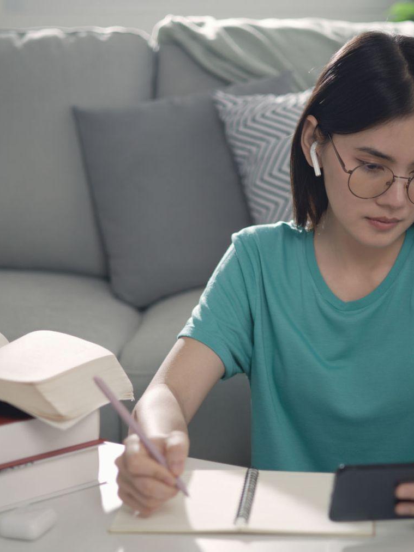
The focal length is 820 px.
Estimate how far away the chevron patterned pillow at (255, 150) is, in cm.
177.5
